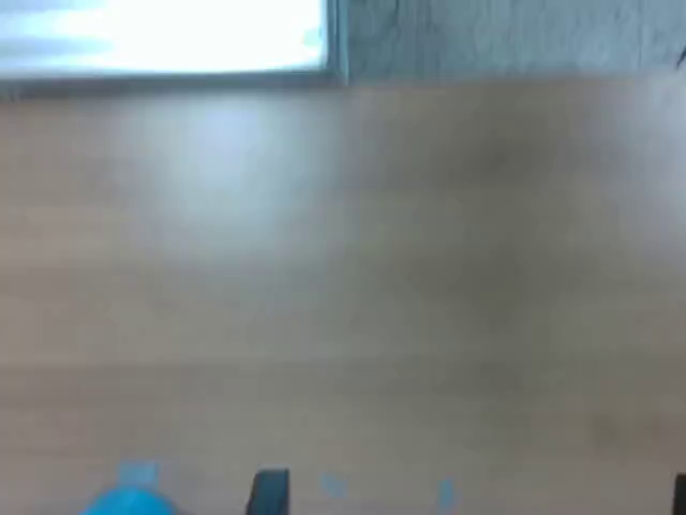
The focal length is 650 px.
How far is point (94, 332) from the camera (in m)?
0.53
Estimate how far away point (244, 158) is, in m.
0.51
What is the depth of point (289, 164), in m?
0.51
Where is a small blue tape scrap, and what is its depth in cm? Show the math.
Position in the image: (134, 472)
Edges: (118, 473), (158, 473)
Size in pixels = 158 - 118 = 40 px
Actual size: about 3.3 cm
Depth = focal length * actual size / size in pixels = 650 * 3.3 / 40 = 53.6 cm
